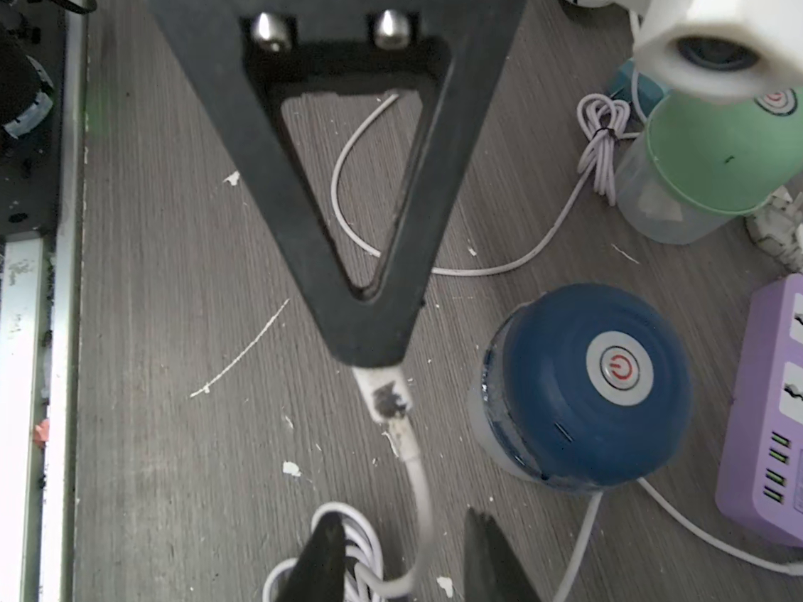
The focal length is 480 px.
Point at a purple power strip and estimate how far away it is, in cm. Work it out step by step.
Position in the image: (787, 423)
Edges: (771, 540), (802, 276)
Apparent span = sqrt((802 - 771)^2 + (540 - 276)^2) = 266 px
True span: about 16.0 cm
Depth = focal length * true span / apparent span = 480 * 16.0 / 266 = 28.9 cm
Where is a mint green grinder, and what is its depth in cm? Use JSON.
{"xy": [706, 162], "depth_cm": 28.2}
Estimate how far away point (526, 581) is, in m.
0.074
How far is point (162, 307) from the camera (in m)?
0.309
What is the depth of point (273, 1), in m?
0.081
